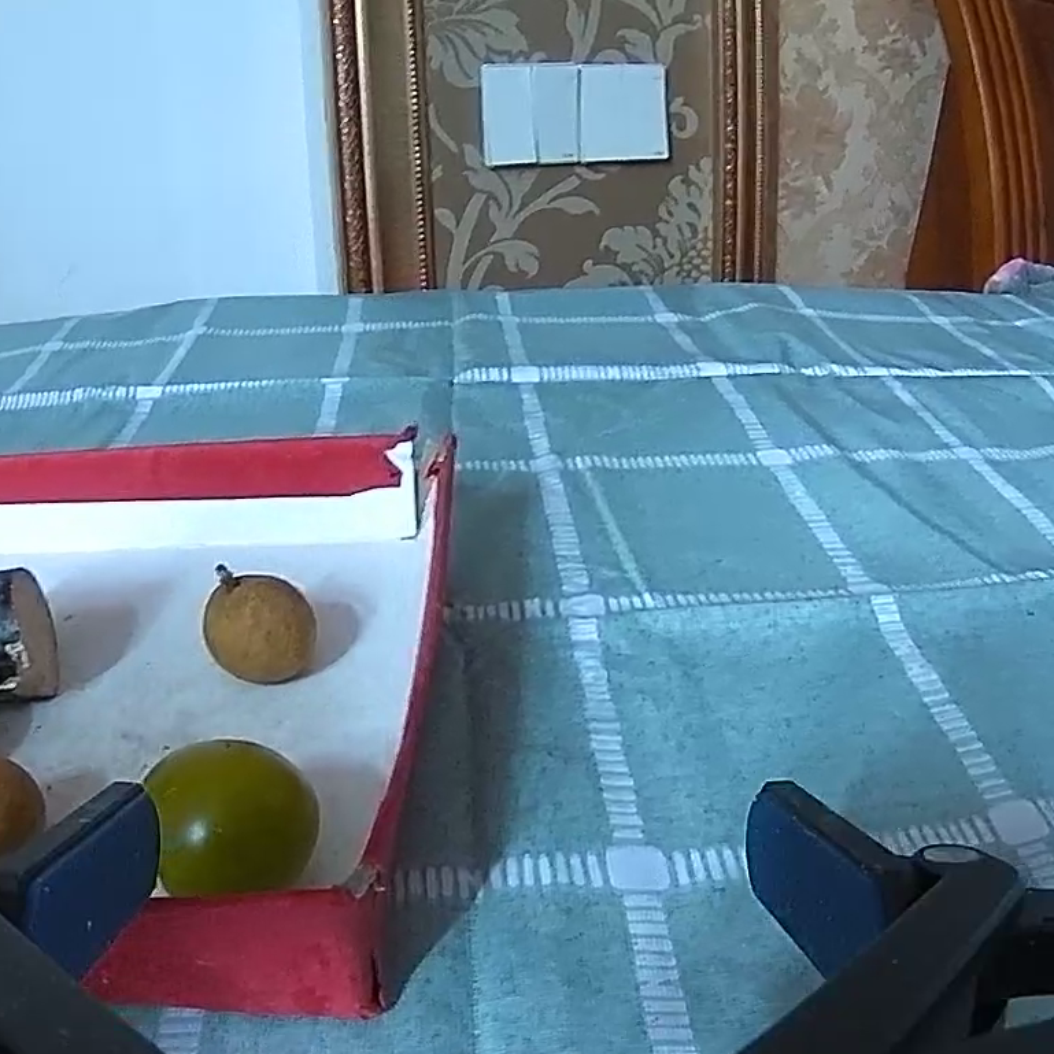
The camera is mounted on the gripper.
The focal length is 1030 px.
- Should the red cardboard tray @ x=125, y=537 be moved right or left so that it lands in the horizontal middle of the photo?
= right
- is the small round brown fruit @ x=262, y=631 too wide for a gripper opening of 13 millimeters?
= Yes.
